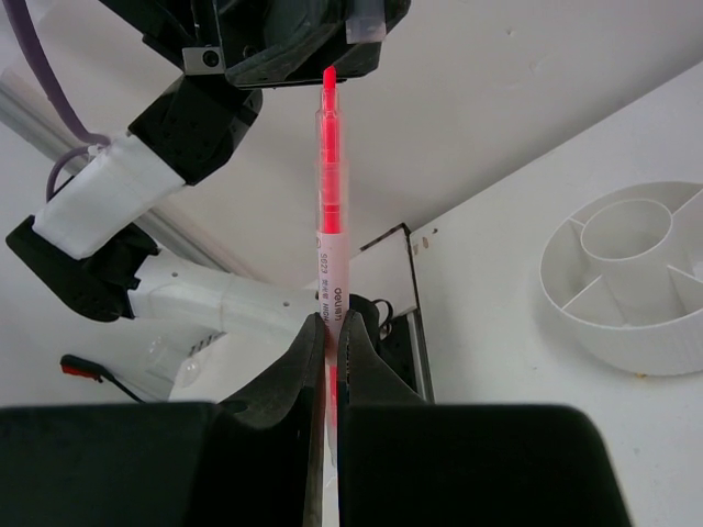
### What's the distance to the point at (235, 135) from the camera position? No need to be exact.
29 centimetres.

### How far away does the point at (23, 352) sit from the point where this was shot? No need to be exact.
98 centimetres.

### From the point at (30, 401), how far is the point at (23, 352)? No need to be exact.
18 centimetres.

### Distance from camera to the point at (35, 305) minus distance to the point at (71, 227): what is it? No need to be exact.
52 centimetres.

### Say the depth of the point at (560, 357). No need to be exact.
42 centimetres.

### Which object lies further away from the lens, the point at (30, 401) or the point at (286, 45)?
The point at (30, 401).

